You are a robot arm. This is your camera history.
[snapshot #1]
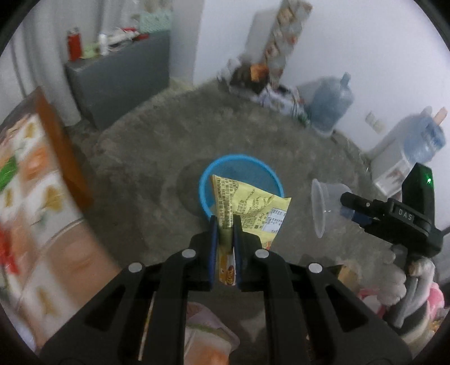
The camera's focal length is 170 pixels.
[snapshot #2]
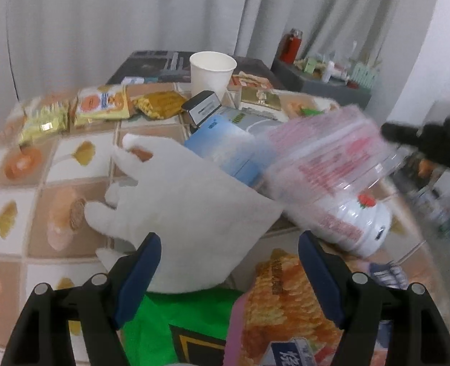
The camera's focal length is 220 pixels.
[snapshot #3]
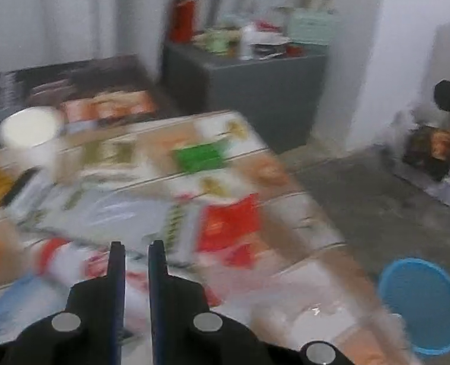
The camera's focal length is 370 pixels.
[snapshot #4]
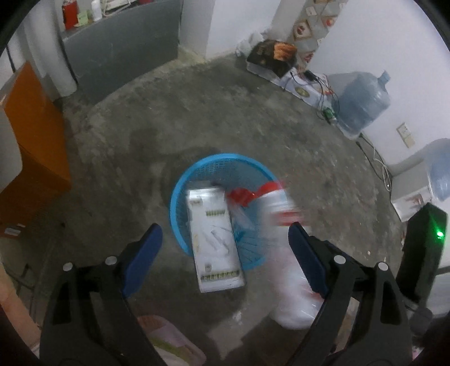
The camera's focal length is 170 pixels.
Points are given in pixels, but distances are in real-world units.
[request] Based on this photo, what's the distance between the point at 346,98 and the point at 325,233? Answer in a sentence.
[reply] Measured in 3D, the distance from the point at 346,98 to the point at 325,233 is 0.767 meters.
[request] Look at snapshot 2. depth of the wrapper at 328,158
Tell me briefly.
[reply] The wrapper at 328,158 sits 0.157 meters from the camera.
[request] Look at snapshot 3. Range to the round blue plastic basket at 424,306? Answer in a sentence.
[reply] The range from the camera to the round blue plastic basket at 424,306 is 0.797 meters.
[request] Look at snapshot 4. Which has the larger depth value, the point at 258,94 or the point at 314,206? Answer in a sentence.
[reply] Of the point at 258,94 and the point at 314,206, the one with the larger depth is the point at 258,94.
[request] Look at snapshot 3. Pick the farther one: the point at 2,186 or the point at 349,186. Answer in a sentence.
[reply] Of the point at 2,186 and the point at 349,186, the one farther from the camera is the point at 349,186.
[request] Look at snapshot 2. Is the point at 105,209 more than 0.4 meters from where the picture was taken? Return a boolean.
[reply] False
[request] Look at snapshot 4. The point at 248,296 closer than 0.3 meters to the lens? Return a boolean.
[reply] False
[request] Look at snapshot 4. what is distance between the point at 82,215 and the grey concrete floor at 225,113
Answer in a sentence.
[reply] The direct distance between the point at 82,215 and the grey concrete floor at 225,113 works out to 0.705 meters.
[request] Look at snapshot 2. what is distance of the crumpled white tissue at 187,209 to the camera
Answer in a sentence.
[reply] The camera is separated from the crumpled white tissue at 187,209 by 0.158 meters.
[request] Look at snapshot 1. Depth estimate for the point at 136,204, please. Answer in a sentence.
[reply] From where the picture was taken, the point at 136,204 is about 0.614 meters away.
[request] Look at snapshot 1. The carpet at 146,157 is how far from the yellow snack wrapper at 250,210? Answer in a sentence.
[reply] The straight-line distance between the yellow snack wrapper at 250,210 and the carpet at 146,157 is 0.715 meters.
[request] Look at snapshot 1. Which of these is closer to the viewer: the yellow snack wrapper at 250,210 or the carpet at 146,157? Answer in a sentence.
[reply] Depth-wise, of the yellow snack wrapper at 250,210 and the carpet at 146,157, the nearer is the yellow snack wrapper.
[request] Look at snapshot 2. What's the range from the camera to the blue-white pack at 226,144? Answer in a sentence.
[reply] From the look of it, the blue-white pack at 226,144 is 0.181 meters from the camera.
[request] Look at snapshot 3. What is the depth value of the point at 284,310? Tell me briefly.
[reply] The point at 284,310 sits 0.347 meters from the camera.
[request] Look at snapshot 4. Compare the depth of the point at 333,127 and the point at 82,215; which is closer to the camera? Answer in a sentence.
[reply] Measured from the camera, the closer of the point at 333,127 and the point at 82,215 is the point at 82,215.
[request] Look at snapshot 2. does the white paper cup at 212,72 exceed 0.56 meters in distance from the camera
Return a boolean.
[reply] False
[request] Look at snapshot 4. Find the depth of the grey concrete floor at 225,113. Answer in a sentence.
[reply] The grey concrete floor at 225,113 sits 0.705 meters from the camera.
